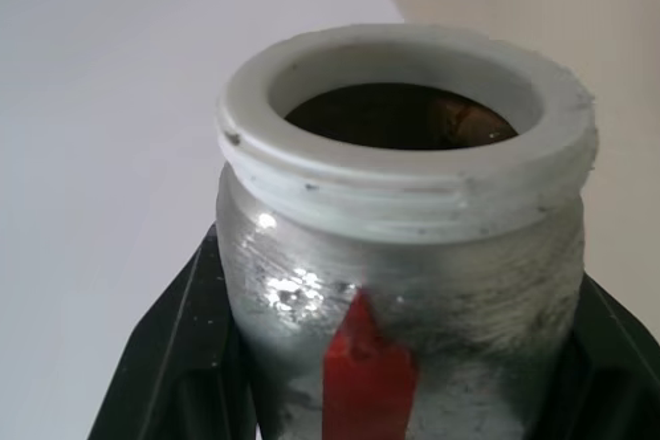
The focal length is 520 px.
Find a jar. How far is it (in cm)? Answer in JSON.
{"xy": [461, 240], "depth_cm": 5.2}
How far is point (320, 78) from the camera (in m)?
0.07
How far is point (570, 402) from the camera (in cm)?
6.4
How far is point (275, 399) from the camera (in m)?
0.07
